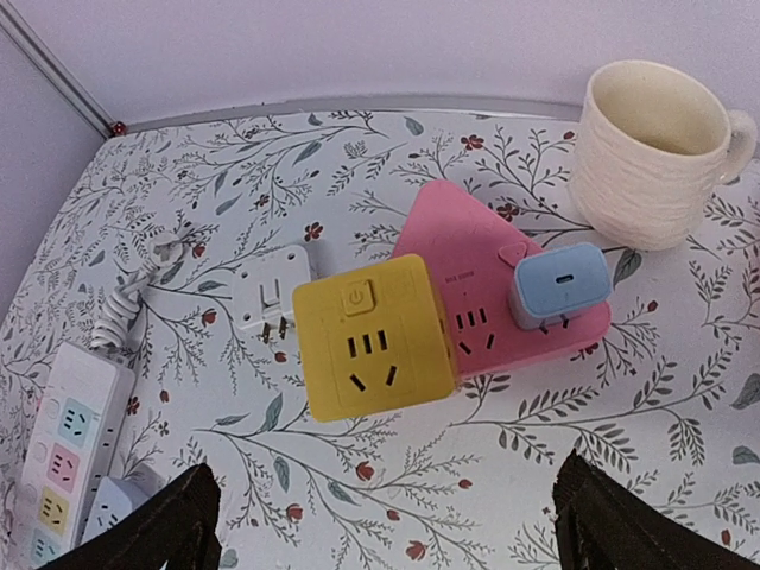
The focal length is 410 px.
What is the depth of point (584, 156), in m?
0.218
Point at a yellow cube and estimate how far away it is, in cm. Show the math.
Pixel: (371, 323)
Edges: (358, 270), (388, 408)
Span in pixels = √((388 − 358)² + (408 − 270)²) = 141 px
Actual span ≈ 5.6 cm
Distance = focal length × actual span / span in pixels = 410 × 5.6 / 141 = 16.3 cm
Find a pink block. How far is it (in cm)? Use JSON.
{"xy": [470, 249], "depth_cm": 21.7}
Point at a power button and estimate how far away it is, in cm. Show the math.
Pixel: (358, 293)
Edges: (354, 282), (361, 313)
Span in pixels = √((361 − 354)² + (313 − 282)²) = 32 px
Actual span ≈ 1.3 cm
Distance = focal length × actual span / span in pixels = 410 × 1.3 / 32 = 16.7 cm
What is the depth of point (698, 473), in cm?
16.1
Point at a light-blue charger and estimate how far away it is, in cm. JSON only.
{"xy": [561, 282], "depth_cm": 16.0}
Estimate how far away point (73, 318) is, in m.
0.362
